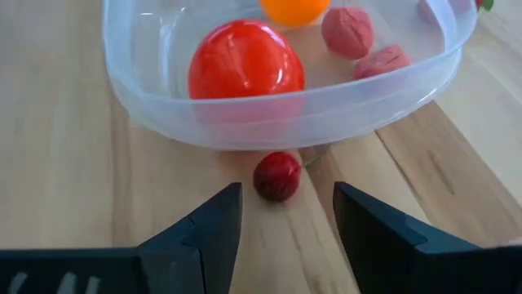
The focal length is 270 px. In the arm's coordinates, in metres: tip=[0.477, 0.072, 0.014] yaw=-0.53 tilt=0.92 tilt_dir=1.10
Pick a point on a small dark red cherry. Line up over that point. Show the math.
Small dark red cherry: at (277, 176)
Where the gripper would land: (291, 212)
Offset right in the picture ≈ -0.006 m
Offset up in the picture ≈ 0.013 m
Picture right, in the arm's axes = (cos(yaw), sin(yaw)) = (cos(-0.53), sin(-0.53)) = (0.863, -0.506)
Picture up, in the arm's axes = (-sin(yaw), cos(yaw)) = (0.506, 0.863)
Move = offset right × picture right + offset up × picture up = -0.006 × (0.863, -0.506) + 0.013 × (0.506, 0.863) = (0.001, 0.014) m
Goal = tip + move = (0.477, 0.072) + (0.001, 0.014) = (0.478, 0.086) m
Distance to move = √(0.001² + 0.014²) = 0.014 m
Lined up to begin with (within 0.02 m)? 0.014 < 0.02, so yes
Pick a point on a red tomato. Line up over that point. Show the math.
Red tomato: at (244, 60)
Where the gripper would land: (291, 212)
Offset right in the picture ≈ -0.018 m
Offset up in the picture ≈ 0.048 m
Picture right, in the arm's axes = (cos(yaw), sin(yaw)) = (cos(-0.53), sin(-0.53)) = (0.863, -0.506)
Picture up, in the arm's axes = (-sin(yaw), cos(yaw)) = (0.506, 0.863)
Move = offset right × picture right + offset up × picture up = -0.018 × (0.863, -0.506) + 0.048 × (0.506, 0.863) = (0.009, 0.051) m
Goal = tip + move = (0.477, 0.072) + (0.009, 0.051) = (0.486, 0.123) m
Distance to move = √(0.009² + 0.051²) = 0.052 m
Lined up to begin with (within 0.02 m)? 0.052 ≥ 0.02, so no
